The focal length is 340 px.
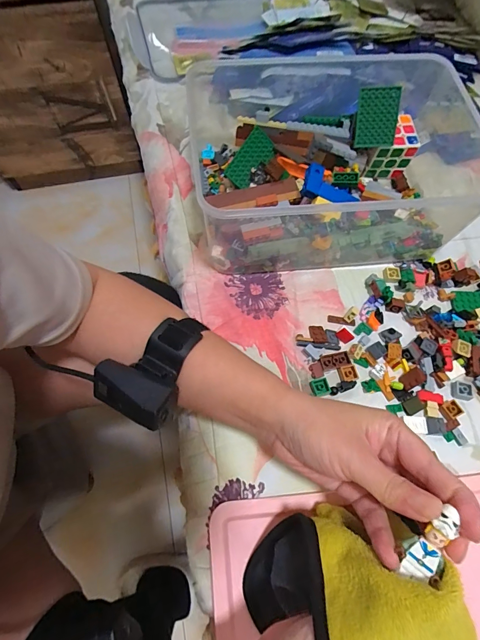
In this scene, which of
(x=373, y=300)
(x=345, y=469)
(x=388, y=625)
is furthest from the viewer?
(x=373, y=300)

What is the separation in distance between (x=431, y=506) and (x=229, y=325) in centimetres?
24.3

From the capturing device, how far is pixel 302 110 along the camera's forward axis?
0.48 metres

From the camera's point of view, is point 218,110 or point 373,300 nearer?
point 373,300

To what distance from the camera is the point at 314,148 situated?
1.417 feet

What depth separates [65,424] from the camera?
2.161 ft

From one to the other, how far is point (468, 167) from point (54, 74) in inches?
35.06

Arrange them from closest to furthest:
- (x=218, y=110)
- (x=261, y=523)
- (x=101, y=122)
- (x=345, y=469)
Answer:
(x=345, y=469), (x=261, y=523), (x=218, y=110), (x=101, y=122)

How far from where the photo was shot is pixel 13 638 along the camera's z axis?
290 mm

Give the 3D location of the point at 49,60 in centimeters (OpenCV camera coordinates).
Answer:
(-43.0, -58.6, 77.6)

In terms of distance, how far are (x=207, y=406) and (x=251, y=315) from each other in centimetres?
14.0

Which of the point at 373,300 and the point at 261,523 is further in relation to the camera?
the point at 373,300

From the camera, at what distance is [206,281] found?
408 mm

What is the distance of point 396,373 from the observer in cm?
36.7

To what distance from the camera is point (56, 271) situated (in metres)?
0.27

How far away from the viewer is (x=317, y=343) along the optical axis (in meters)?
0.37

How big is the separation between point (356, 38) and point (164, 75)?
0.33 metres

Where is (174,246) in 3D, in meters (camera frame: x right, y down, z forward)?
(-0.083, -0.093, 0.435)

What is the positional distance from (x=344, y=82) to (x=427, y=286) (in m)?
0.29

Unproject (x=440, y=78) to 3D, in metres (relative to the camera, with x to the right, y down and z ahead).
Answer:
(0.236, -0.284, 0.404)

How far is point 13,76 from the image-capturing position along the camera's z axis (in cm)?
79.1

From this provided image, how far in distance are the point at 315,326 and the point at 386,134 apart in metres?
0.26

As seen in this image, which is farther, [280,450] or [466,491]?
[280,450]
